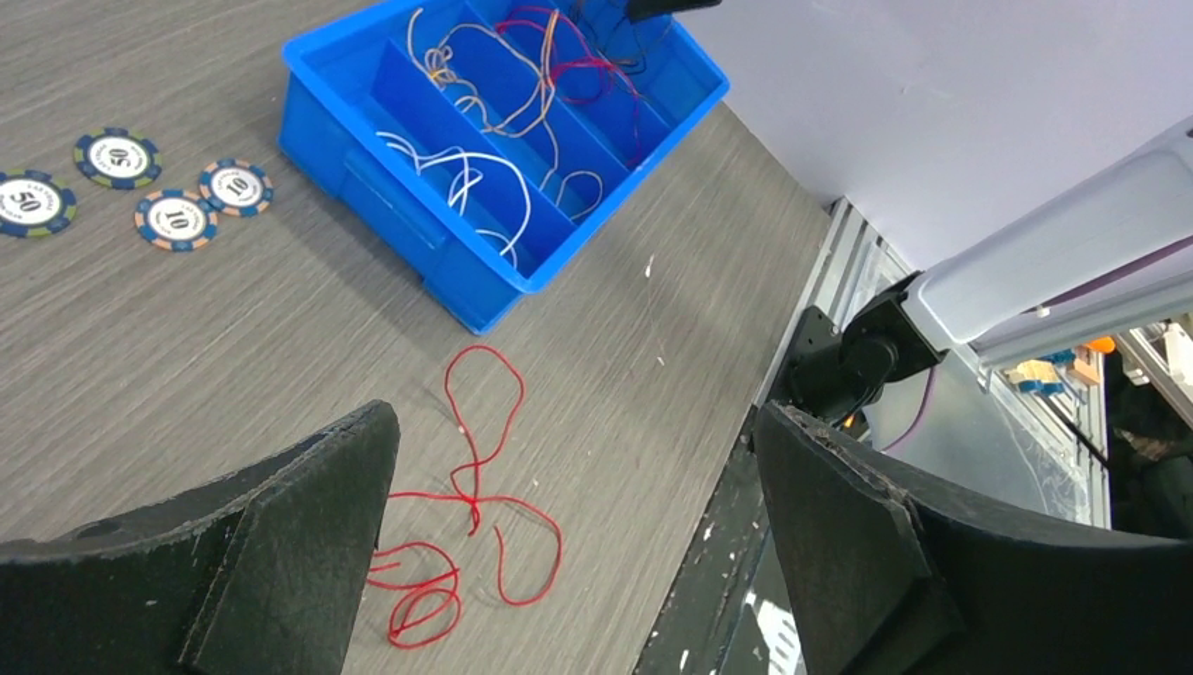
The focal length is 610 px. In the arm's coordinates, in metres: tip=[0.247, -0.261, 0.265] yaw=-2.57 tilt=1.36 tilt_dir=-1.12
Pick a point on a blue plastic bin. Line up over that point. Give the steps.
Blue plastic bin: at (362, 92)
Where the gripper would land: (368, 539)
Error right in the image ≈ -0.057 m
Error up in the image ≈ 0.303 m
Image right, in the arm's axes = (cos(yaw), sin(yaw)) = (cos(-2.57), sin(-2.57)) = (-0.841, -0.541)
Image up, in the arm's axes = (-sin(yaw), cos(yaw)) = (0.541, -0.841)
Move = error right · image right + error up · image up = -0.057 · (-0.841, -0.541) + 0.303 · (0.541, -0.841) = (0.212, -0.224) m
New position = tip + move = (0.247, -0.261) + (0.212, -0.224) = (0.459, -0.485) m
Distance to move = √(0.212² + (-0.224)²) = 0.308 m
Lined up to begin with (within 0.02 m)? 0.308 ≥ 0.02, so no
